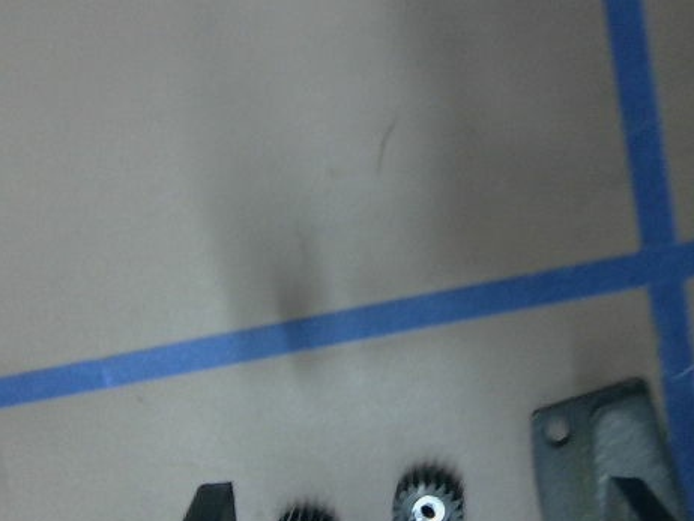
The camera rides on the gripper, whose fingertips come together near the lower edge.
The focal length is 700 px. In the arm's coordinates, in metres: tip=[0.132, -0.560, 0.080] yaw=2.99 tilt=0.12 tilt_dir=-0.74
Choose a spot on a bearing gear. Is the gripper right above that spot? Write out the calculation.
Bearing gear: pixel (427, 503)
Spot straight below the gripper: (424, 413)
Offset right in the picture ≈ 0.001 m
Offset up in the picture ≈ -0.030 m
Picture right, in the arm's axes = (cos(yaw), sin(yaw)) = (cos(2.99), sin(2.99)) = (-0.989, 0.151)
Picture up, in the arm's axes = (-sin(yaw), cos(yaw)) = (-0.151, -0.989)
Move = offset right × picture right + offset up × picture up = 0.001 × (-0.989, 0.151) + (-0.030) × (-0.151, -0.989) = (0.004, 0.030) m
Target = tip + move = (0.132, -0.560) + (0.004, 0.030) = (0.136, -0.530) m
Distance to move = √(0.004² + 0.030²) = 0.030 m
Lined up (within 0.02 m)? 0.030 ≥ 0.02, so no
